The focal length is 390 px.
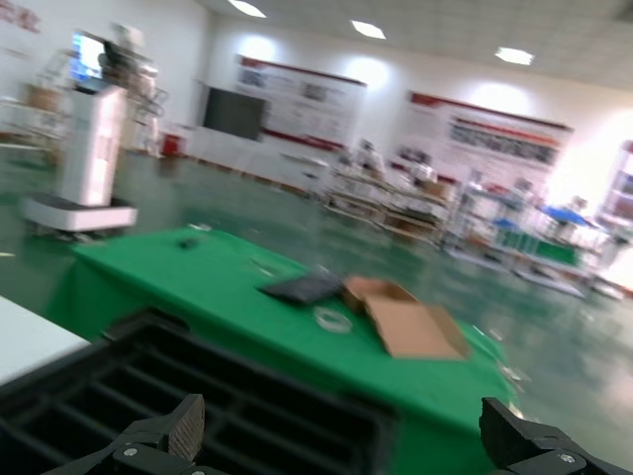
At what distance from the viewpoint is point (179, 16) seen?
7018mm

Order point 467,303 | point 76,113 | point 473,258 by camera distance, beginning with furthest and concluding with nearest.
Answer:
point 473,258
point 467,303
point 76,113

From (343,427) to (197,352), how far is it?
18.7 cm

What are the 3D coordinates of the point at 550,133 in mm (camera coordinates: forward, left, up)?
(6354, -3837, 1772)

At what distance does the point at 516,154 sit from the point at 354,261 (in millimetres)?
3797

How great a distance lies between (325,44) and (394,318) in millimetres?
7289

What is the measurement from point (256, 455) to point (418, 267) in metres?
5.140

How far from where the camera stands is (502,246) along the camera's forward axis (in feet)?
21.213

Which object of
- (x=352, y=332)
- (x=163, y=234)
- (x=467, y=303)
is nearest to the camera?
(x=352, y=332)

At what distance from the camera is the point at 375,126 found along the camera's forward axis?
708.9cm

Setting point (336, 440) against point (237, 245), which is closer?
point (336, 440)

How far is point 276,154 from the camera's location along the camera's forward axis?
7650 mm

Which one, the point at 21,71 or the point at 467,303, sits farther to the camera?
the point at 21,71

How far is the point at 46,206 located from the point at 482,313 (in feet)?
13.497

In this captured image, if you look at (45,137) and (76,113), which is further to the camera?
(45,137)

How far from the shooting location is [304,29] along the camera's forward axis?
7320 mm

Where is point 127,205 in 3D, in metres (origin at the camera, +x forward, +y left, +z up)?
(3.205, 1.592, 0.289)

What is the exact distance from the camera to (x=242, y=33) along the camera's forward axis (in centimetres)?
764.5

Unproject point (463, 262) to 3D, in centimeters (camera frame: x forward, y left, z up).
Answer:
(629.9, -235.7, -36.8)

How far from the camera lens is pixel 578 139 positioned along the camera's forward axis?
244.80 inches

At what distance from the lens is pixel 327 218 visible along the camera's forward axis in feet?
21.851

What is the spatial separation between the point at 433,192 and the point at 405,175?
0.677m

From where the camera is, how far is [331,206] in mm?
7350
